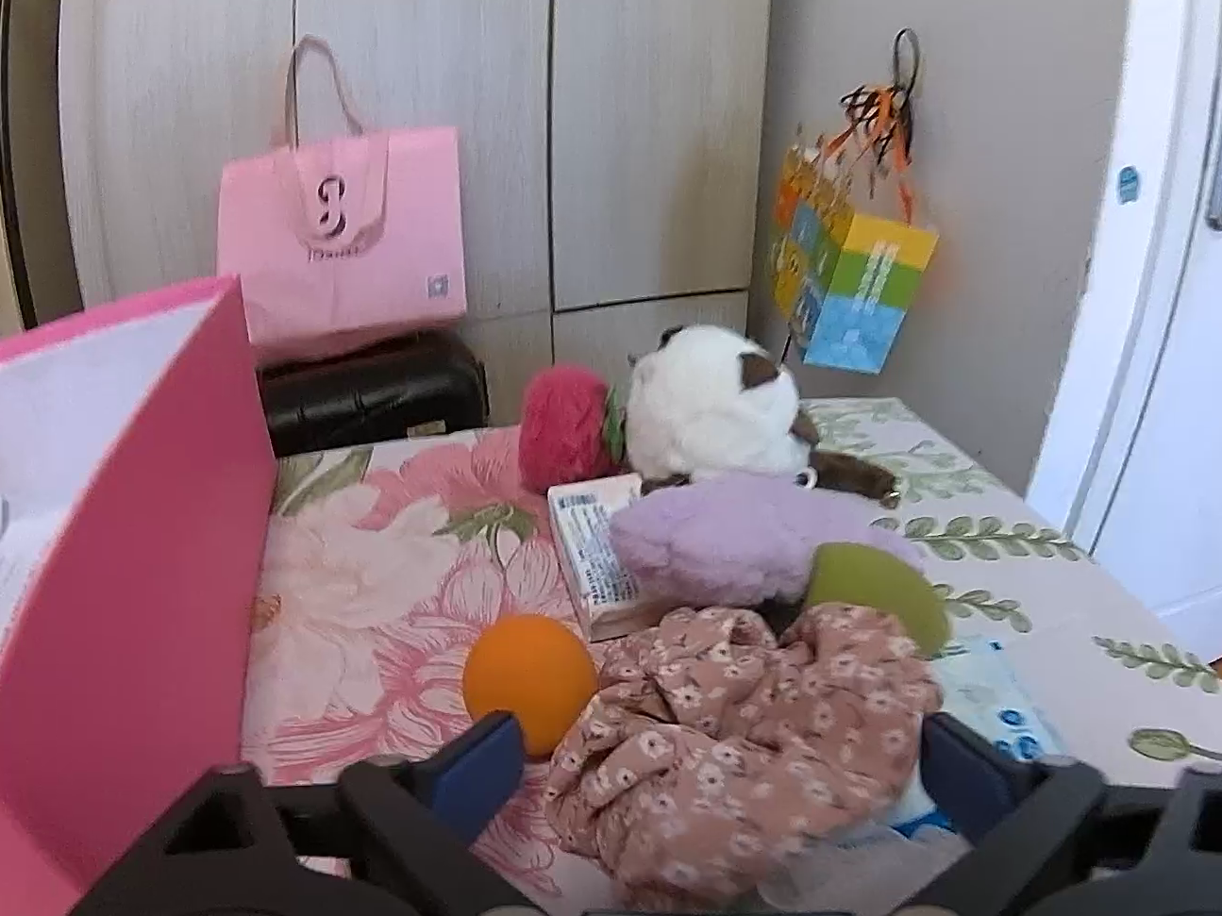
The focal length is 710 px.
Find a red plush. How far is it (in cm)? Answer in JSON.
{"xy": [561, 444], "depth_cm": 29.5}
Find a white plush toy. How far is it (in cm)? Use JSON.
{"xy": [713, 407], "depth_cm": 27.3}
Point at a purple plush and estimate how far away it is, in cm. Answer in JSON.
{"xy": [734, 539], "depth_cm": 20.7}
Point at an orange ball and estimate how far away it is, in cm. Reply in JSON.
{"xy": [525, 666], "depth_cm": 19.0}
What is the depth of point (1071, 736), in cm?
22.0
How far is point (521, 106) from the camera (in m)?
0.791
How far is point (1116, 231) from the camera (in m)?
0.522
